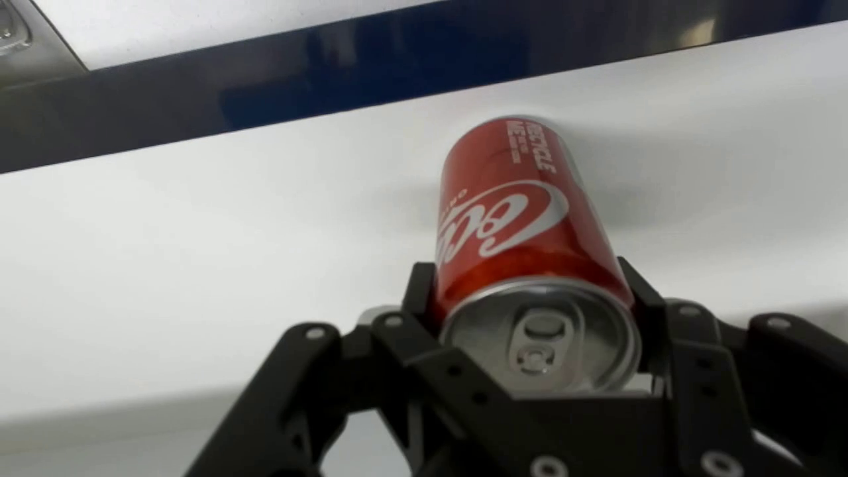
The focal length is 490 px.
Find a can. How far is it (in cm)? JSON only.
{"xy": [531, 297], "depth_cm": 12.6}
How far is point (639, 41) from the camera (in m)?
0.19
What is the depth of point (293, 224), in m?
0.23
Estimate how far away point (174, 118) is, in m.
0.20
